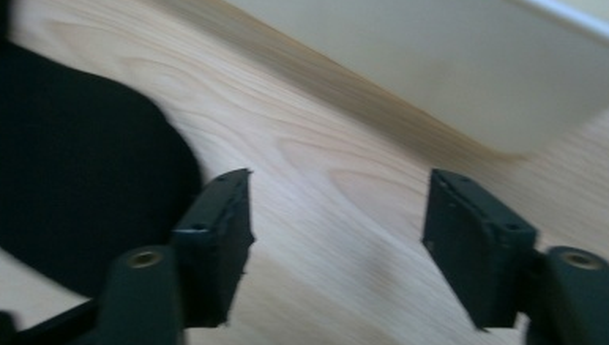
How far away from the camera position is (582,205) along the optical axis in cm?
14.6

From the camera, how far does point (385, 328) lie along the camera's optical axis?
130mm

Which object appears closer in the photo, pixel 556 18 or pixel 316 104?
pixel 556 18

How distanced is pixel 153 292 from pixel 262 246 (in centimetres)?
8.5

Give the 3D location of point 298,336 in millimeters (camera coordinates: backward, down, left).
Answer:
(-130, 62, 2)

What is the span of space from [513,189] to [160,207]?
0.512ft

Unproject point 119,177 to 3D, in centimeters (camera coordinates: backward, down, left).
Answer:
(-15.7, 0.2, 8.4)

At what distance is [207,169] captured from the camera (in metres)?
0.157

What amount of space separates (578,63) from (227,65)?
14.8cm

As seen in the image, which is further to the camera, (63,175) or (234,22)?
(234,22)

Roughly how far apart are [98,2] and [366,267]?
0.210 meters

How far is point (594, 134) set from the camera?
0.522 feet

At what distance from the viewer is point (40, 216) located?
0.491 feet

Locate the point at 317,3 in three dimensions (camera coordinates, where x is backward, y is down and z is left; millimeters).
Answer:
(-147, -73, -6)

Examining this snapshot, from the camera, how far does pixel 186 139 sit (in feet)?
0.536

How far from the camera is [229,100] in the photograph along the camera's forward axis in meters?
0.172

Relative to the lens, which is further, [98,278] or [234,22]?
[234,22]

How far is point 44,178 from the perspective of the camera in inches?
6.14

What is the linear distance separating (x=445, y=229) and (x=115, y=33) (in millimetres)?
197

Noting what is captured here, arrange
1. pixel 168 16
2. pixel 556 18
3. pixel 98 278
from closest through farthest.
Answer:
pixel 556 18, pixel 98 278, pixel 168 16

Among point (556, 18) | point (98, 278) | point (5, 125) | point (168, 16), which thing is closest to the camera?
point (556, 18)

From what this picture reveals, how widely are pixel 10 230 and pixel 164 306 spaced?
13.7 cm

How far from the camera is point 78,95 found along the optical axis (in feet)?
0.567
